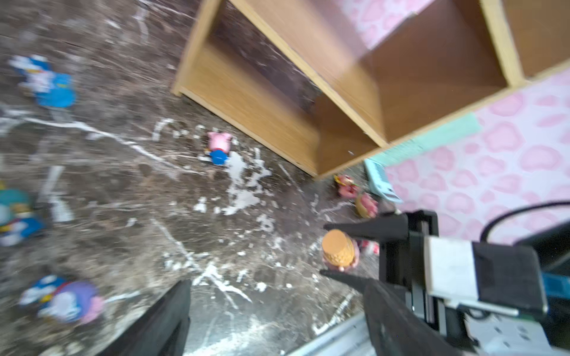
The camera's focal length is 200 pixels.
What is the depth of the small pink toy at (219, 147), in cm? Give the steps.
True span: about 4.6 cm
Endpoints: (219, 133), (219, 165)
Apparent span = 165 - 133 = 32 px
Distance from the camera = focal length * true span / apparent span = 200 * 4.6 / 32 = 28.7 cm
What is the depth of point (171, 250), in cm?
24.3
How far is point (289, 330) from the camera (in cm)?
30.9
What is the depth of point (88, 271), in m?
0.194
